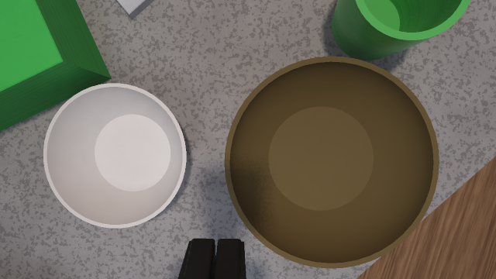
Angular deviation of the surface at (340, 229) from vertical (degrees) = 46
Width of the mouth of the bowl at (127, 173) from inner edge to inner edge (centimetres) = 8
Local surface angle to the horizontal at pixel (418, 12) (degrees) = 85
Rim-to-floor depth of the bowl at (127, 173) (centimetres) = 3
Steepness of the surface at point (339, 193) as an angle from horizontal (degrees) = 0
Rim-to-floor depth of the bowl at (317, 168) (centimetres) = 3
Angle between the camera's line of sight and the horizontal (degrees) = 87
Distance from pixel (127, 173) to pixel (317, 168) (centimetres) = 13
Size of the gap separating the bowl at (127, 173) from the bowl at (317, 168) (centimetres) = 2
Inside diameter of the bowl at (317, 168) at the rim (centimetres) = 12
